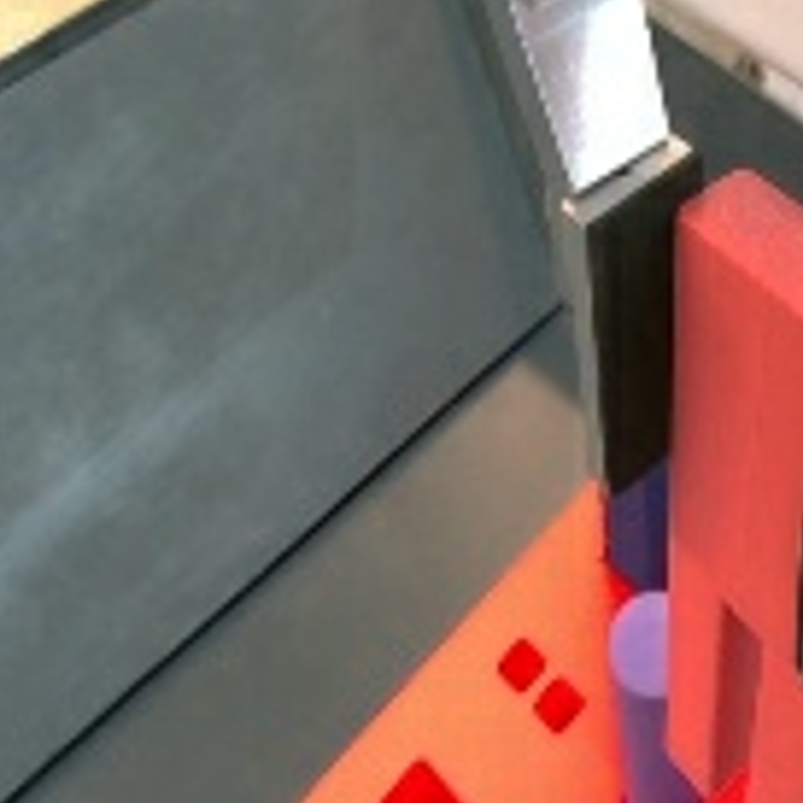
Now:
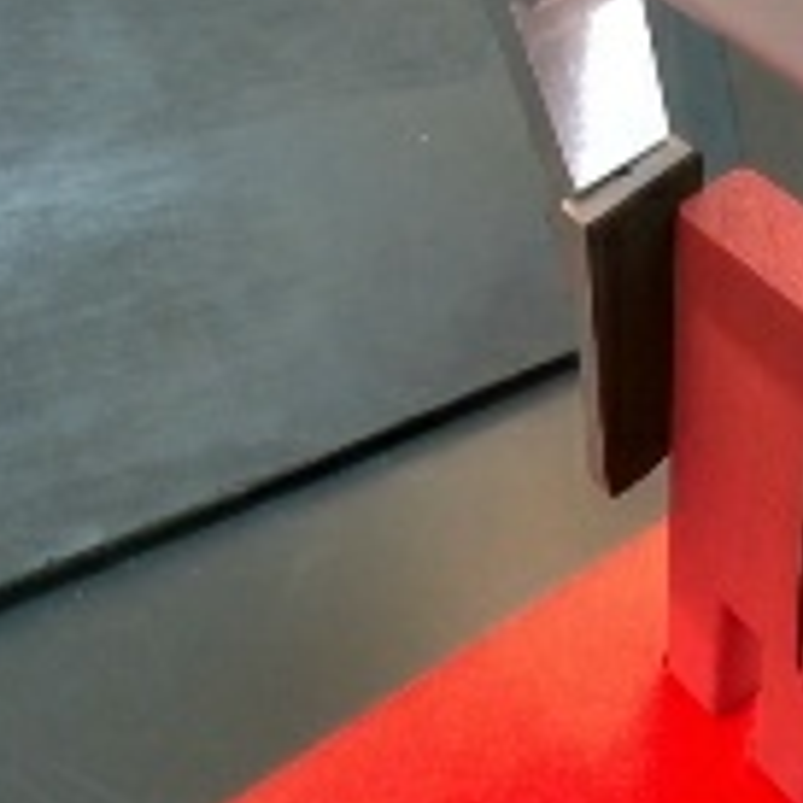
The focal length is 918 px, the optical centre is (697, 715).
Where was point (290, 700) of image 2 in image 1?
[313, 694]
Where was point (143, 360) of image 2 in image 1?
[199, 518]
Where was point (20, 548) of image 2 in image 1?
[163, 642]
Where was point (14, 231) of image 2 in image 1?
[122, 474]
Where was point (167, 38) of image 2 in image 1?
[171, 322]
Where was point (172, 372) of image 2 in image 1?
[215, 518]
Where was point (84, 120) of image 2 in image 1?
[141, 394]
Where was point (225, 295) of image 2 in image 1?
[233, 462]
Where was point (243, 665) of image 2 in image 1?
[286, 679]
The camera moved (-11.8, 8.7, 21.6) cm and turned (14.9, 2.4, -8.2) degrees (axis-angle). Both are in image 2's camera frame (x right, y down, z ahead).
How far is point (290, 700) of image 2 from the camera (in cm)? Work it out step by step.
In image 1: (313, 694)
Lens distortion: small
Without the rotation = (313, 694) rotated by (-14.9, -2.4, 8.2) degrees = (248, 877)
Disparity in y = 877 - 700 = 177 px
Pixels from centre = 877 - 715 = 162 px
Depth = (focal length * move down - pixels from centre * move ahead) / disparity = (918 * 8.7 - 162 * 21.6) / 177 = (7986.6 - 3499.2) / 177 = 4487.4 / 177 = 25.4 cm
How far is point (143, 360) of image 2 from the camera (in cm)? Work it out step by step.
In image 1: (199, 518)
Lens distortion: small, but non-square pixels can throw off triangulation
Depth ≈ 26.8 cm
